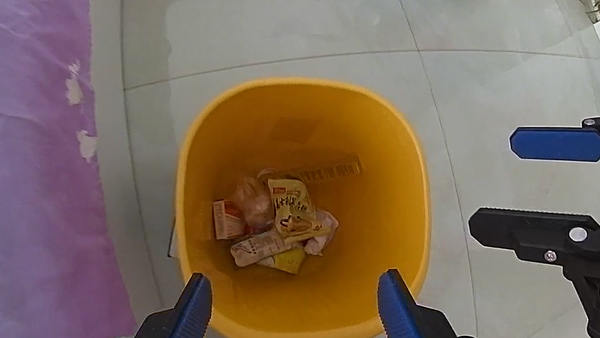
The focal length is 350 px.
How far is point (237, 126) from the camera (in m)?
0.337
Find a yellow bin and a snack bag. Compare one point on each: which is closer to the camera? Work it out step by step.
Yellow bin: at (273, 122), depth: about 35.7 cm
Snack bag: at (295, 215), depth: about 44.3 cm
Comparison: 35.7 < 44.3
Answer: yellow bin
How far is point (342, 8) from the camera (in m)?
0.716
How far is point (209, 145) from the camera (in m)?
0.318
